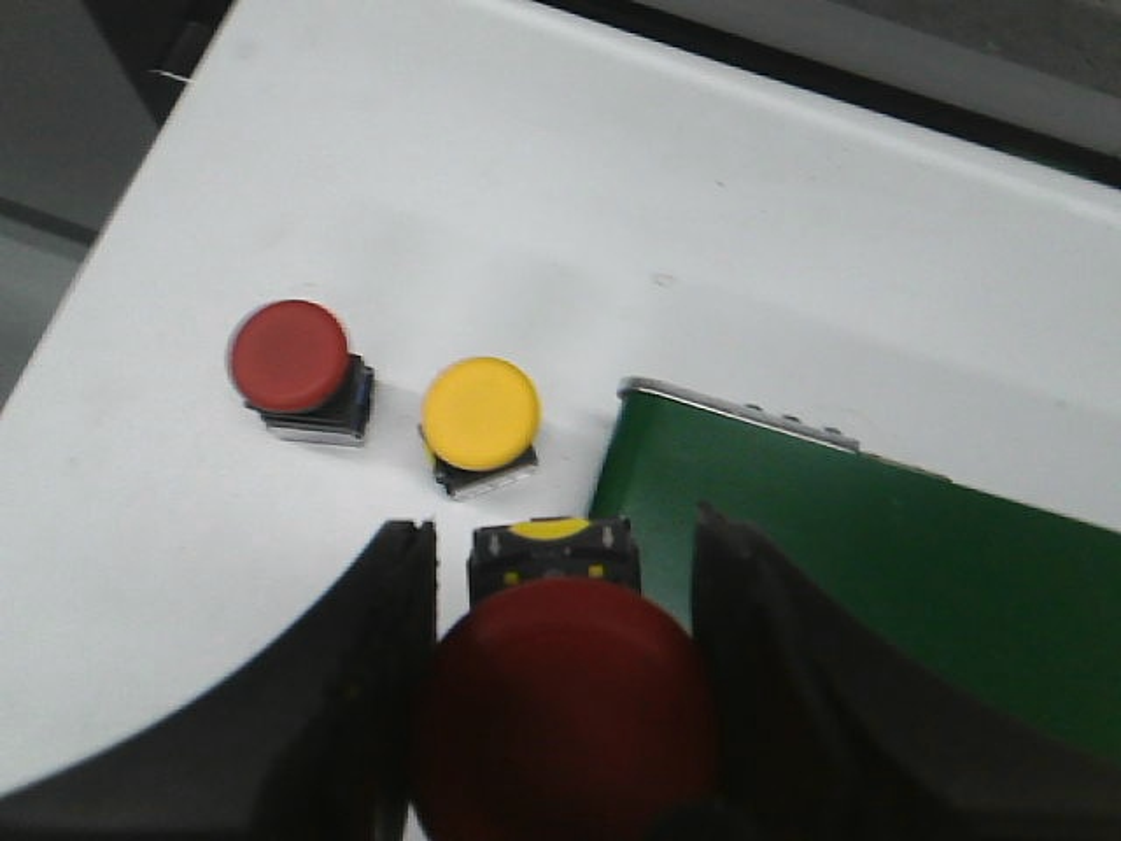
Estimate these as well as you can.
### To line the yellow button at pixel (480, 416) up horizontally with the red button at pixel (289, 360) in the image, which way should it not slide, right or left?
Right.

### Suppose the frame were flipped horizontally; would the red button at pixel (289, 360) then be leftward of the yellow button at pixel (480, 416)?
No.

